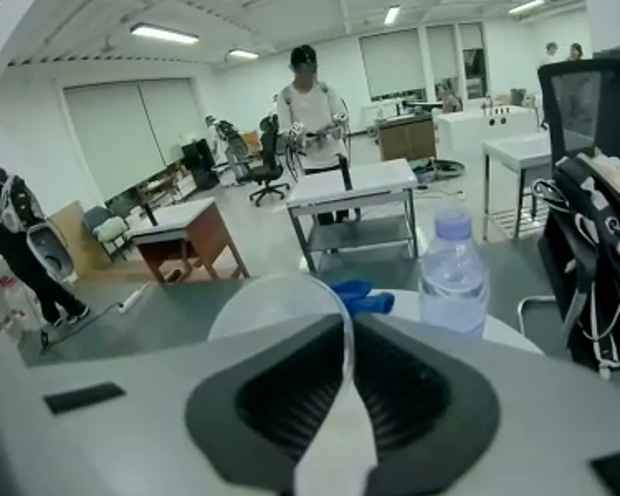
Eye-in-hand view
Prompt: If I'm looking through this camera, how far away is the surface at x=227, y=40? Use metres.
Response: Around 3.57 m.

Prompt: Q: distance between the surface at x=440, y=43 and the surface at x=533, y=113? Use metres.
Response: I'd say 2.75 m.

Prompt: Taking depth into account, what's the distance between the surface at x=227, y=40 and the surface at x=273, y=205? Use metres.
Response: They're about 3.38 m apart.

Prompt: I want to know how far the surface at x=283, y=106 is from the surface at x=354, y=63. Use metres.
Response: About 4.17 m apart.

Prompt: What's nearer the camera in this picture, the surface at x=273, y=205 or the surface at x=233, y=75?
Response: The surface at x=273, y=205 is nearer.

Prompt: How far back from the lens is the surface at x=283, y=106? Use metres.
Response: Its depth is about 1.50 m.

